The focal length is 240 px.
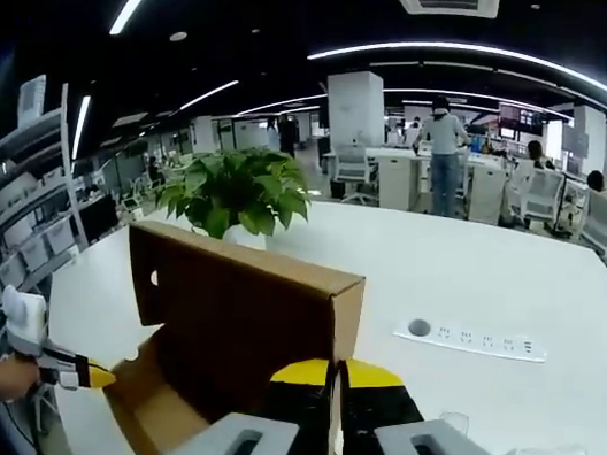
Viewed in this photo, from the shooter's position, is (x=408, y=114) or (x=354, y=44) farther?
(x=408, y=114)

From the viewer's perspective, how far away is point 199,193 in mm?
516

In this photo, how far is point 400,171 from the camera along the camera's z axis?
9.087 feet

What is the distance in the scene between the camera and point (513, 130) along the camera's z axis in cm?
194.5

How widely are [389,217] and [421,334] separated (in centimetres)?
56.5

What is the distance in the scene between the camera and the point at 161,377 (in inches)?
11.17

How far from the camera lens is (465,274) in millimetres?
473

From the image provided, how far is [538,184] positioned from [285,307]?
280.4cm

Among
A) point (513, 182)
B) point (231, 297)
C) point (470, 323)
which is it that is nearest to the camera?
point (231, 297)

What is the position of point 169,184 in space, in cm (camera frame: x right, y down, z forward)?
(-32.9, -10.9, 52.3)

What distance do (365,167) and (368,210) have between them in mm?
2278

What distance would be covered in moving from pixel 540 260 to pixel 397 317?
0.526 meters

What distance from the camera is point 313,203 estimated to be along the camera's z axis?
3.561ft

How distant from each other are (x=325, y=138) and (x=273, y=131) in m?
1.338

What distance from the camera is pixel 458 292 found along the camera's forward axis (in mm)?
419

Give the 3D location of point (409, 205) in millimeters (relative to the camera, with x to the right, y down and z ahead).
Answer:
(1363, -307, 2917)

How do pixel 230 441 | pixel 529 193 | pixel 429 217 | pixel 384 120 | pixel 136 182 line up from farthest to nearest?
1. pixel 384 120
2. pixel 136 182
3. pixel 529 193
4. pixel 429 217
5. pixel 230 441

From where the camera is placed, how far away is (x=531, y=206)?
1665 millimetres

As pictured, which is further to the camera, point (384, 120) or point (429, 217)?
point (384, 120)

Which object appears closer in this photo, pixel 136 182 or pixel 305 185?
pixel 305 185

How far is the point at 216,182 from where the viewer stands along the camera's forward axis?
49.3cm

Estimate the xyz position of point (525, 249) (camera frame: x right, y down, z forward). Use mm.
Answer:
(679, 55, 512)

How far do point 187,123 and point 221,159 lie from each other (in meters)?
6.643
